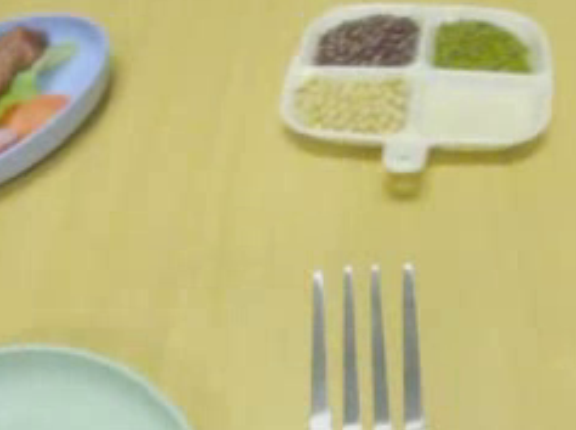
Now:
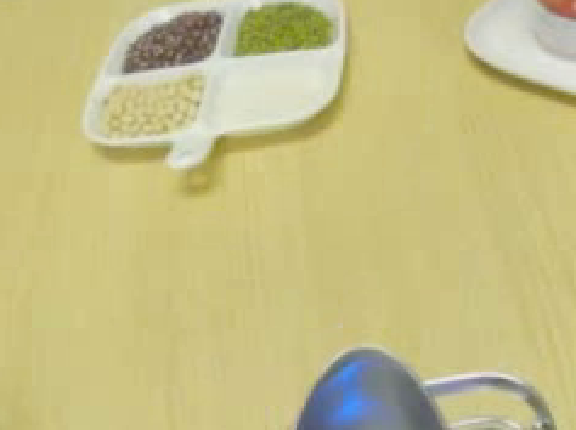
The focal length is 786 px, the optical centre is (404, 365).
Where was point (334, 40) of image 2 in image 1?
[539, 68]
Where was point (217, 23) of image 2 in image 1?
[414, 30]
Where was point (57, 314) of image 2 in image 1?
[250, 302]
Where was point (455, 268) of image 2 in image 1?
out of view
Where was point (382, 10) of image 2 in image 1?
out of view
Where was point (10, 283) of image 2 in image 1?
[195, 262]
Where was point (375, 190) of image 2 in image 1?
out of view
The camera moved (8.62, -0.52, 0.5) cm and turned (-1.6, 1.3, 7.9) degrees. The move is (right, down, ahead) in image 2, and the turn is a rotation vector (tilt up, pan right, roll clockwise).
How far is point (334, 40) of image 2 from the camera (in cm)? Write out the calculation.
Same point in image 1: (539, 68)
Lens distortion: too large to triangulate
Depth ≈ 43.5 cm
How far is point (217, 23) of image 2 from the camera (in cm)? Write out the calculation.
Same point in image 1: (414, 30)
Lens distortion: too large to triangulate
Depth ≈ 46.5 cm
